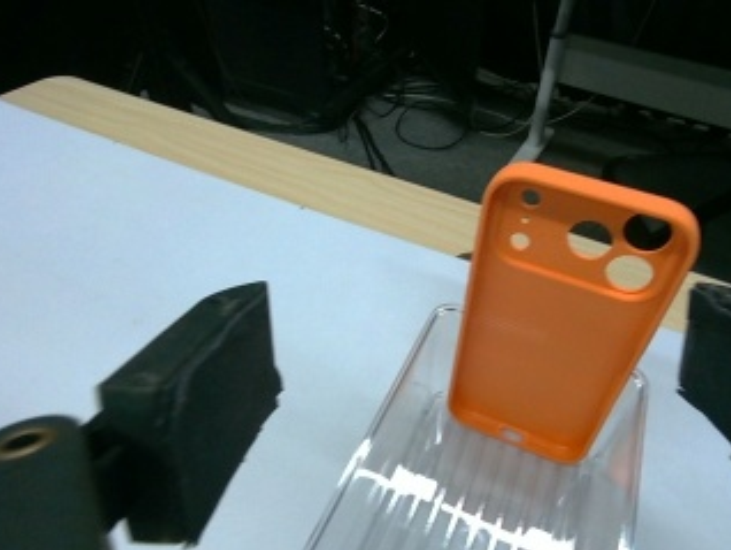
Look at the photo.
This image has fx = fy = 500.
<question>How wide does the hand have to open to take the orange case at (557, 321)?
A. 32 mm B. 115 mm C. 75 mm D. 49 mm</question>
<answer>C</answer>
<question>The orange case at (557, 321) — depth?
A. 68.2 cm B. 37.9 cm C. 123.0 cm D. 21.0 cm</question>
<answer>D</answer>
